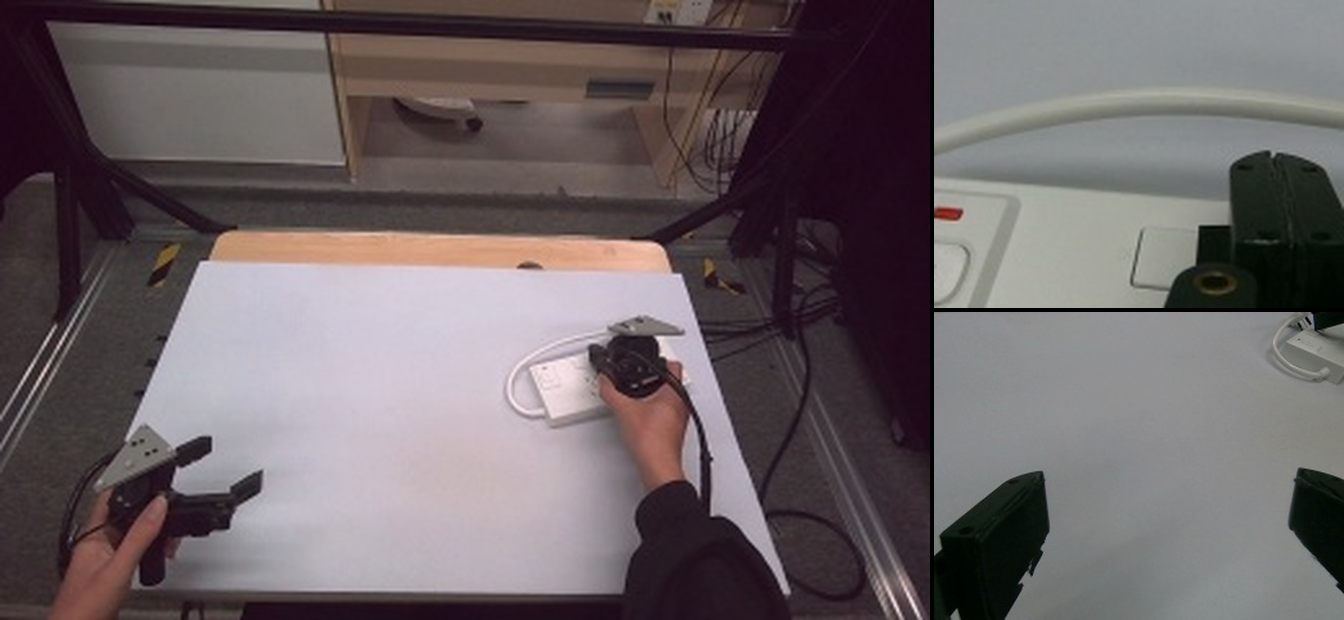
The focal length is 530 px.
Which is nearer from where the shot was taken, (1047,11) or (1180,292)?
(1180,292)

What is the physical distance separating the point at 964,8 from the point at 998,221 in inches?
4.64

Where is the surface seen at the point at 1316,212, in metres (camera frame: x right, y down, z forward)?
(0.028, 0.009, 0.082)

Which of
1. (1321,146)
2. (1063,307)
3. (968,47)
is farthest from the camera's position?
(968,47)

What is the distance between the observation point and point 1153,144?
0.535 feet

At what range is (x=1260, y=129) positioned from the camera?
0.16 metres

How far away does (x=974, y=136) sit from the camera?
0.479 feet

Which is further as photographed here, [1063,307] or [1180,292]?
[1063,307]

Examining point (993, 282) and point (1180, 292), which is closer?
point (1180, 292)

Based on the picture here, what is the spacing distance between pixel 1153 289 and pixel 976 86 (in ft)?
0.36

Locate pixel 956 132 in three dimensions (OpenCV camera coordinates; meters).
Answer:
(-0.046, -0.006, 0.146)

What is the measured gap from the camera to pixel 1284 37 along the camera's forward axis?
0.600 feet

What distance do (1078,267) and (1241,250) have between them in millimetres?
47

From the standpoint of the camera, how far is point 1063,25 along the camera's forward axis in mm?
200

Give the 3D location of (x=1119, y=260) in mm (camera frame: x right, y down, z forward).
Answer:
(-4, 23, 113)

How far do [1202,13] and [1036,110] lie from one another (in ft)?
0.28

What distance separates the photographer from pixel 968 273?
0.383 ft

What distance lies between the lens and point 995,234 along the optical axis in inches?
4.77

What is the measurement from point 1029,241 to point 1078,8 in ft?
0.37

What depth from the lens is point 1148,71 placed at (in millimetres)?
181

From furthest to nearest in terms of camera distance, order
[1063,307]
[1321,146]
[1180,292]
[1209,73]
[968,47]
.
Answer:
[968,47] → [1209,73] → [1321,146] → [1063,307] → [1180,292]

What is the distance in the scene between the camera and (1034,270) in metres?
0.12
